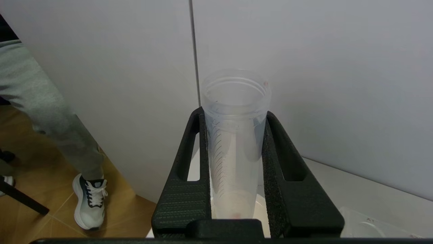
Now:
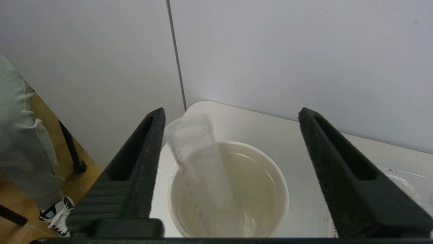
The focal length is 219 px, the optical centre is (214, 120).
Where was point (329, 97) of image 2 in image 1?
[331, 140]
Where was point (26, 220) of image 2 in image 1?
[49, 208]
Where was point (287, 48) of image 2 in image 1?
[296, 100]
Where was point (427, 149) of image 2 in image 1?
[415, 191]
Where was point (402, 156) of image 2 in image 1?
[392, 196]
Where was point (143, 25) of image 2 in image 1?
[174, 67]
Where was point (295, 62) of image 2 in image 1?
[303, 111]
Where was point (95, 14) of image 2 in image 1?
[133, 53]
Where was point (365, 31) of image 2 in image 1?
[363, 97]
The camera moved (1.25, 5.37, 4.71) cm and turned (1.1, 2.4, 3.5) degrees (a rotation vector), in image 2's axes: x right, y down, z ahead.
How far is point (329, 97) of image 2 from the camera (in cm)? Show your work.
In image 1: (331, 140)
Lens distortion: small
Without the rotation = (331, 140) rotated by (-1.1, -2.4, -3.5) degrees = (321, 137)
Parallax in y = 137 - 97 = 40 px
Pixels from centre = 137 - 120 = 17 px
Depth = (focal length * move down - pixels from centre * move ahead) / parallax = (219 * 5.37 - 17 * 4.71) / 40 = (1176.03 - 80.07) / 40 = 1095.96 / 40 = 27.4 cm
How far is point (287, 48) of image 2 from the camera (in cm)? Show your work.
In image 1: (296, 100)
Lens distortion: small
Without the rotation = (296, 100) rotated by (-1.1, -2.4, -3.5) degrees = (284, 100)
Parallax in y = 100 - 48 = 52 px
Pixels from centre = 100 - 120 = -20 px
Depth = (focal length * move down - pixels from centre * move ahead) / parallax = (219 * 5.37 - (-20) * 4.71) / 52 = (1176.03 - (-94.2)) / 52 = 1270.23 / 52 = 24.4 cm
